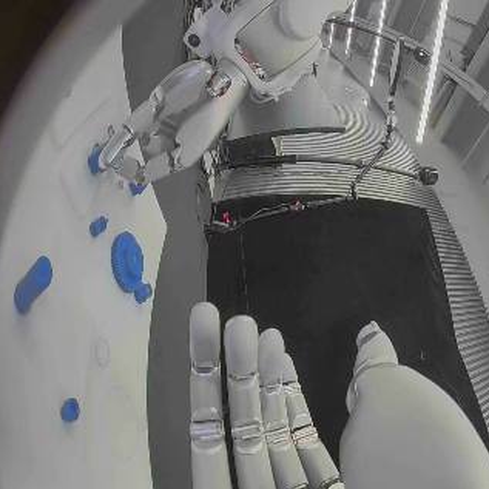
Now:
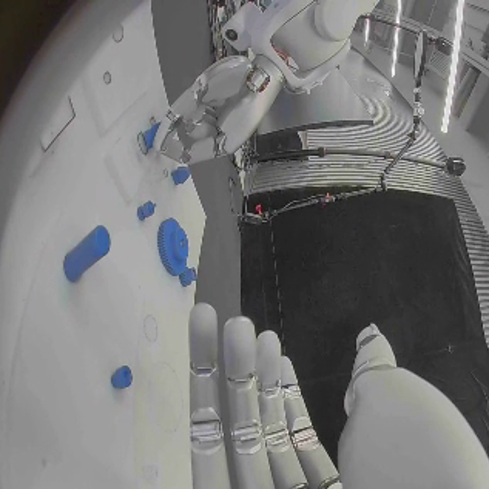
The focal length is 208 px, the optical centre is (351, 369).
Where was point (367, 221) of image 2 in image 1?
[339, 230]
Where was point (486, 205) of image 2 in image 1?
[458, 214]
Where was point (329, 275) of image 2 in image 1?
[298, 285]
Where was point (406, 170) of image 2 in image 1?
[378, 179]
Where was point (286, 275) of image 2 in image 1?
[254, 285]
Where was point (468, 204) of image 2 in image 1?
[440, 213]
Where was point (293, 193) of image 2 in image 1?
[263, 201]
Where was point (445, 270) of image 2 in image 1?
[416, 279]
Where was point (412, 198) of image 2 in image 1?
[384, 207]
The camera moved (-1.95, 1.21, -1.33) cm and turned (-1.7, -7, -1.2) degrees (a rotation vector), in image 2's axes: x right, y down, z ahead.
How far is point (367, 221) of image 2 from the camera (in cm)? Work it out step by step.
Same point in image 1: (339, 230)
Lens distortion: too large to triangulate
Estimated depth ≈ 102.0 cm
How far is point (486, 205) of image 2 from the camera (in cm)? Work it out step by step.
Same point in image 1: (458, 214)
Lens distortion: too large to triangulate
Estimated depth ≈ 153.3 cm
